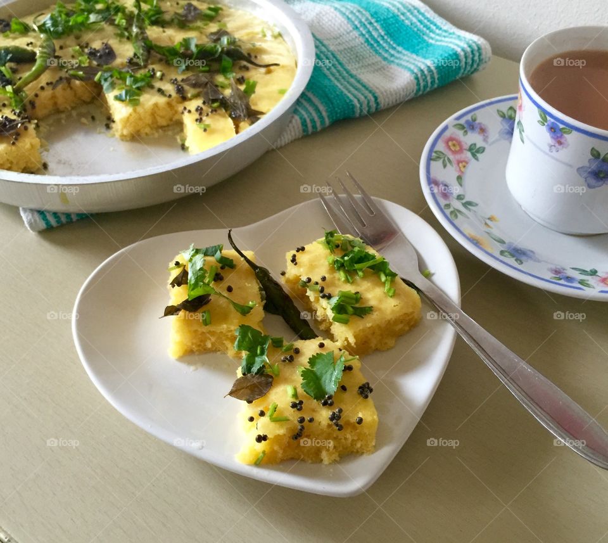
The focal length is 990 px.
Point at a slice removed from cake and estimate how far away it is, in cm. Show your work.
Position in the image: (306, 412)
Edges: (244, 429), (368, 383)
Span in the image = √((368 − 244)² + (429 − 383)²) = 132 px
Actual span ≈ 4.9 cm
Distance from the camera = focal length × actual span / span in the image = 990 × 4.9 / 132 = 36.8 cm
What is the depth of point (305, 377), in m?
0.368
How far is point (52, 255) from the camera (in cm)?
45.8
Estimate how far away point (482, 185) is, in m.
0.459
